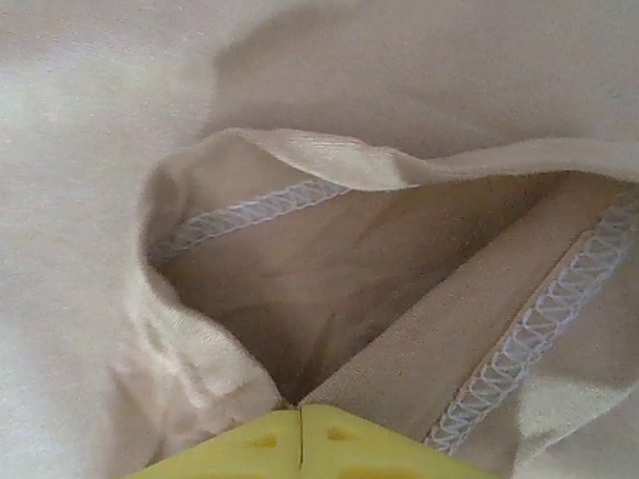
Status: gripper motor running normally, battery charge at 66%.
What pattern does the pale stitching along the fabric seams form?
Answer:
A looped, zigzag pattern
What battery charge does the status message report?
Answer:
66%
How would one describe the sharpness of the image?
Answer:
Somewhat soft and grainy
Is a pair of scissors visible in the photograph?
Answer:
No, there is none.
Out of the surface at (x=220, y=466) and the point @ (x=408, y=239), which one is the farther away? Use a full sentence.
Answer:
Of the surface at (x=220, y=466) and the point @ (x=408, y=239), the one sitting further away is the point @ (x=408, y=239).
